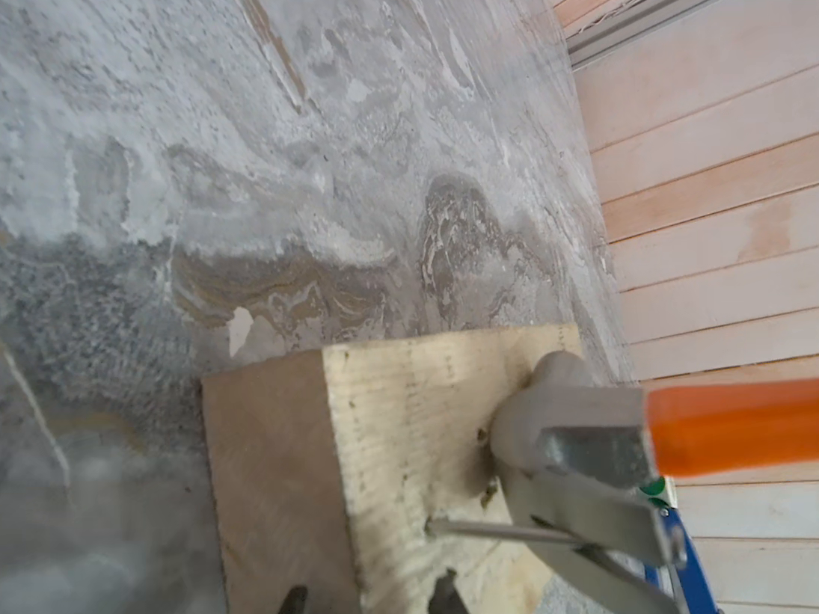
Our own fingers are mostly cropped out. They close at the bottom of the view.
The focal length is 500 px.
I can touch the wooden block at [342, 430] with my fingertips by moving 0.01 meters left, 0.03 meters up and 0.01 meters forward.
